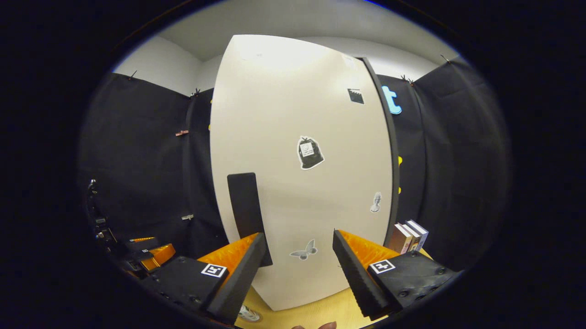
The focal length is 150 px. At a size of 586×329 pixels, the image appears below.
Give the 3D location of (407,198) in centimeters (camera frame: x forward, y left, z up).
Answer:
(72.7, -74.5, -22.4)

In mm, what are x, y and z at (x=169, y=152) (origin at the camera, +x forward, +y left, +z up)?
(797, 937, 129)

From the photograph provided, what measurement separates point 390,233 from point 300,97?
41.1 centimetres

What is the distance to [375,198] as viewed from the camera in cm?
26.8

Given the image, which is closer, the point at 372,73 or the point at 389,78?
the point at 372,73

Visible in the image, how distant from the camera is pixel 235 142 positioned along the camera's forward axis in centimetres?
23.7

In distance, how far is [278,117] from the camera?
0.808 ft

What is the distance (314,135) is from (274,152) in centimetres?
7.9

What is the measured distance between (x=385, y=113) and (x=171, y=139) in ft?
4.13

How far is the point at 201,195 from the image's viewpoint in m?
0.85

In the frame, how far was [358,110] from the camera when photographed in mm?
262

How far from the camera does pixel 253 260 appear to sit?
99 mm

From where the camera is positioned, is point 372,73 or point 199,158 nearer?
point 372,73

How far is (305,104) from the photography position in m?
0.25

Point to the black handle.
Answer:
(247, 214)

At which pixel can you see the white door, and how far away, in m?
(302,183), 0.253 m

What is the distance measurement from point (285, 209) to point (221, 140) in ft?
0.60

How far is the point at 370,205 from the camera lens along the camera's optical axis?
267 millimetres
